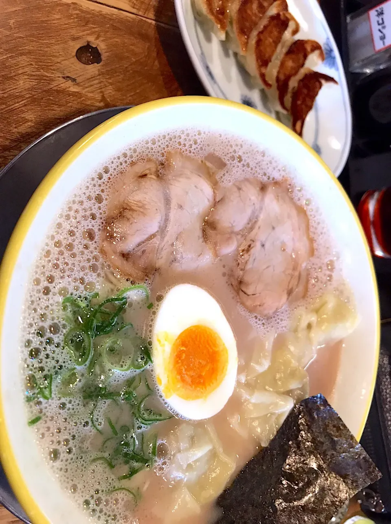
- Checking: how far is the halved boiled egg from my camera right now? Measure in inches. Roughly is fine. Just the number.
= 10
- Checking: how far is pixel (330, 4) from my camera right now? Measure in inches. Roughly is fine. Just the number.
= 13
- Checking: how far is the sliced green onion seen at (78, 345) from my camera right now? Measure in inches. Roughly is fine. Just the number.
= 9
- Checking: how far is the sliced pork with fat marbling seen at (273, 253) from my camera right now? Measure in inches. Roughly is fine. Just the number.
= 11
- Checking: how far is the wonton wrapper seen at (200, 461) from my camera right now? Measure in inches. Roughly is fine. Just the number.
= 10
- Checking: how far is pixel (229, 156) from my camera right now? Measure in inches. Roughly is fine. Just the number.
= 10
